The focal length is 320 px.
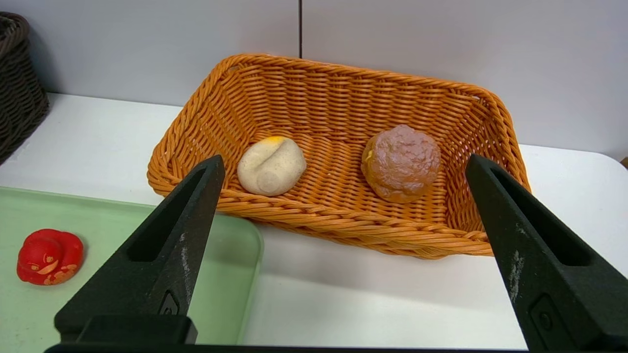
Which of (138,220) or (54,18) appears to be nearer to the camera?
(138,220)

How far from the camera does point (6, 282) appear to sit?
10.77 inches

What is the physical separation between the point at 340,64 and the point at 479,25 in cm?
14.0

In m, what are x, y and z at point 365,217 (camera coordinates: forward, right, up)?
(0.223, 0.034, -0.026)

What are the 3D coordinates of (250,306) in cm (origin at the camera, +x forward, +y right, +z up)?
(26.6, -5.5, -10.5)

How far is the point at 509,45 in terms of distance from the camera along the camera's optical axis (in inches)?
12.39

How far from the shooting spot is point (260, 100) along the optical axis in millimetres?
366

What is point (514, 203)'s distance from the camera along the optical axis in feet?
0.310

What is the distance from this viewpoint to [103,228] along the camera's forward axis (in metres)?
0.312

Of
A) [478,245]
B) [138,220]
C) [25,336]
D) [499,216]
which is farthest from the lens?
[138,220]

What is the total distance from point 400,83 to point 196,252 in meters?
0.294

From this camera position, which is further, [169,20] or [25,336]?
[169,20]

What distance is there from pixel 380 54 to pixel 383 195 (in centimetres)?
15.0

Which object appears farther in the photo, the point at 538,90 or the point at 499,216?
the point at 538,90

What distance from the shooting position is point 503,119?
293 mm

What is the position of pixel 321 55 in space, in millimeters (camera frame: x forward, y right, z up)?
(346, 5, 136)

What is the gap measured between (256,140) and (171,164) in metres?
0.126

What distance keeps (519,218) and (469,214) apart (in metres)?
0.213

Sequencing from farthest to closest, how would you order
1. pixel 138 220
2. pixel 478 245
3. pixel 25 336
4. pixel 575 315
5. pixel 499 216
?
pixel 138 220
pixel 25 336
pixel 478 245
pixel 499 216
pixel 575 315

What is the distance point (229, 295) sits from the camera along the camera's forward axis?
0.276 meters

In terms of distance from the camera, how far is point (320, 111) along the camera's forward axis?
36.5cm

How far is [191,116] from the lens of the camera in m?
0.286

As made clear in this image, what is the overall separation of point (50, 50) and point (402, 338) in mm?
506
